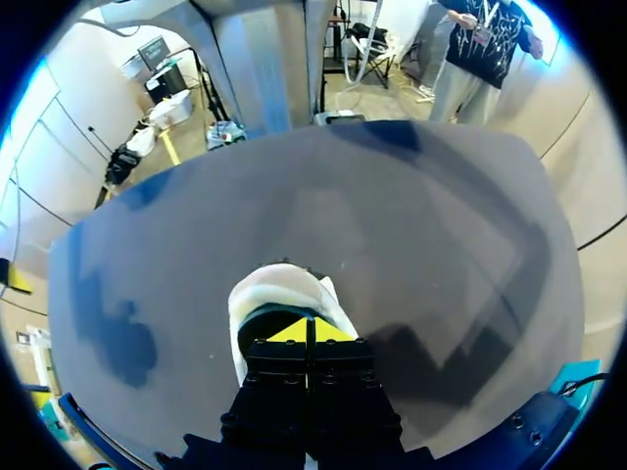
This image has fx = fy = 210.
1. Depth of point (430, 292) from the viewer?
Around 20.8cm
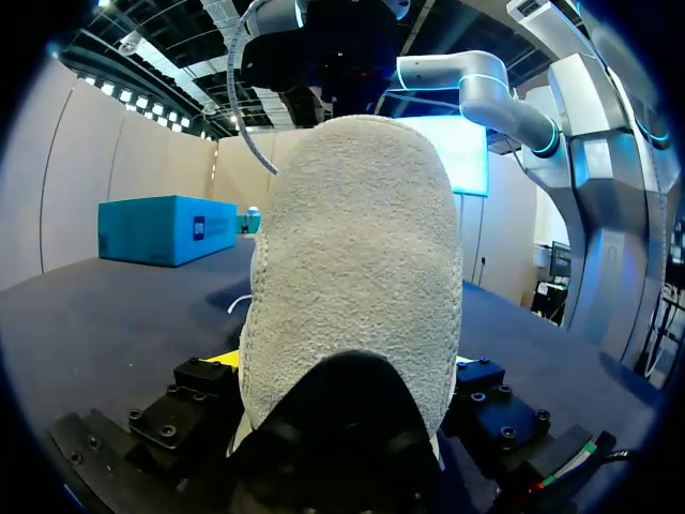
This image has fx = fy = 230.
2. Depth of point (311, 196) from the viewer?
Around 7.7cm
